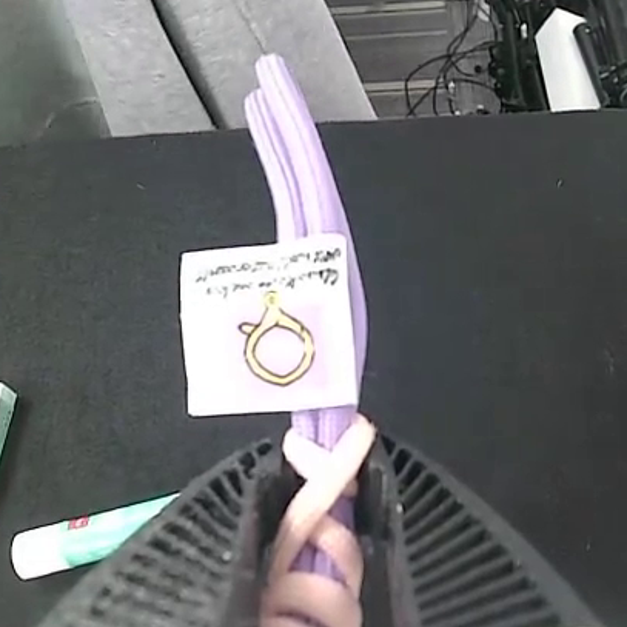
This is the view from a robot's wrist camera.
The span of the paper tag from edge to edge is 3.3cm.
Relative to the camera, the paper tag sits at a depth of 13.1cm.
